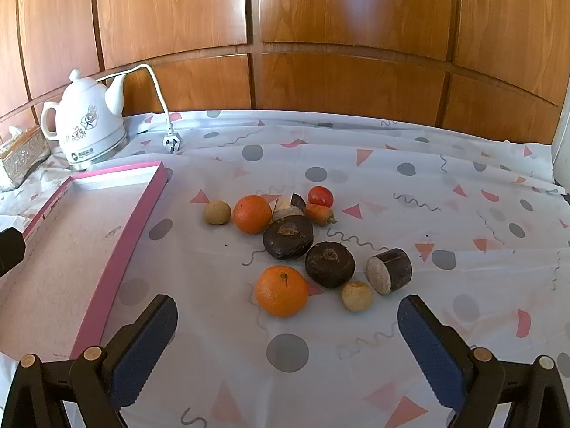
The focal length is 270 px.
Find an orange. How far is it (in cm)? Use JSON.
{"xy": [281, 286], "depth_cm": 19.2}
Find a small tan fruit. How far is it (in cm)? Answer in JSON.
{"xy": [357, 294], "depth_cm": 19.9}
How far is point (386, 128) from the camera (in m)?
0.478
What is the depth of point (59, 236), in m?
0.264
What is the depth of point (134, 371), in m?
0.065
